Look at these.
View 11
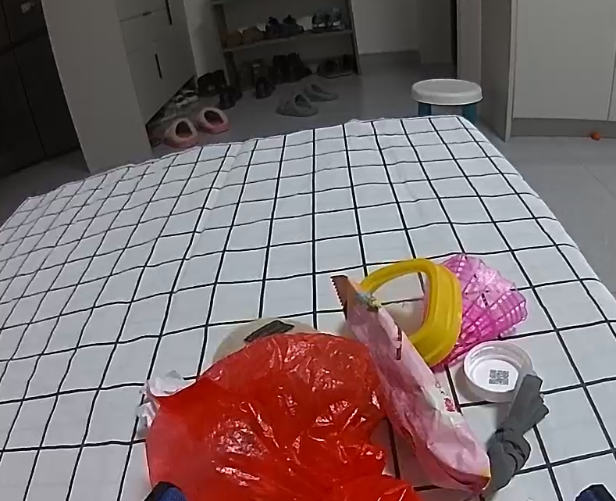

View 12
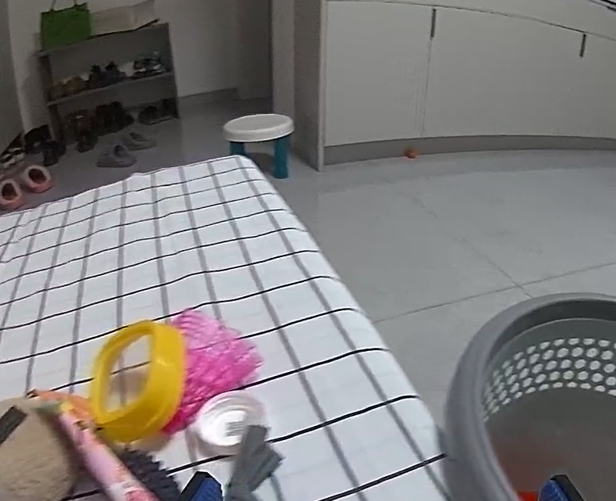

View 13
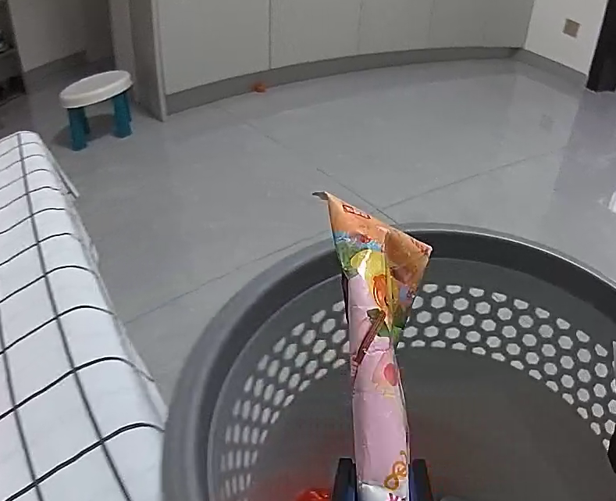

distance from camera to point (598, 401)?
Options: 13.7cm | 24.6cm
24.6cm
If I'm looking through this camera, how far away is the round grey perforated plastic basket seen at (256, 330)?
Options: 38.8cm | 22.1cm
22.1cm
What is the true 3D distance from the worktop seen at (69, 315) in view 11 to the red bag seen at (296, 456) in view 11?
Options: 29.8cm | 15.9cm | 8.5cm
29.8cm
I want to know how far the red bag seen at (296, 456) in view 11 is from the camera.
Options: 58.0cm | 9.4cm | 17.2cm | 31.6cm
17.2cm
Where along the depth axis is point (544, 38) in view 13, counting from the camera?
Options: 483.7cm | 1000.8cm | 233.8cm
233.8cm
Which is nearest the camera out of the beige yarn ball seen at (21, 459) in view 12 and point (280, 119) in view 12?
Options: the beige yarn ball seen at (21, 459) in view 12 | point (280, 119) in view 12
the beige yarn ball seen at (21, 459) in view 12
